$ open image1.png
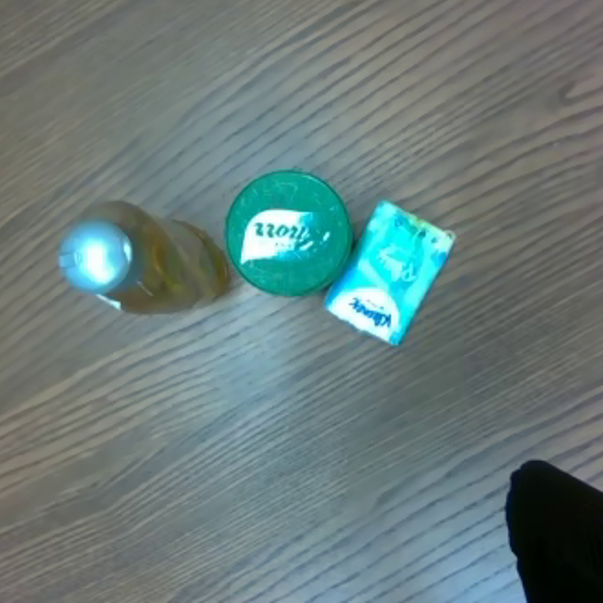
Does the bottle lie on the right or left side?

left

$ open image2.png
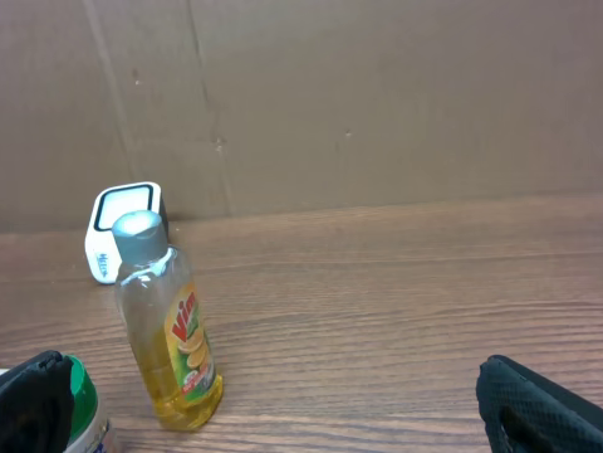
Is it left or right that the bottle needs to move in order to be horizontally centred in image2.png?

right

